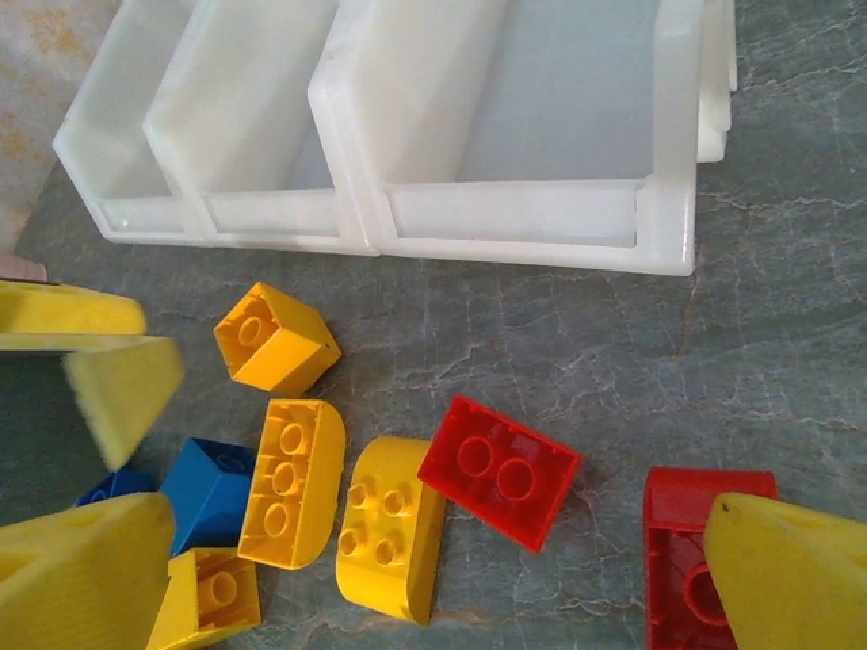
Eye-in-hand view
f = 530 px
Hey, is the red lego at (501, 470) at most 6 cm away from the gripper's fingertips if you measure in a straight line?
A) No
B) Yes
A)
Given that the red lego at (501, 470) won't move, must the blue lego at (206, 486) go left or right to reach it?
A) left
B) right
B)
Assess: does a 6.1 cm forward motion of the gripper leave the fingertips short of the blue lego at (206, 486)?
A) No
B) Yes
B)
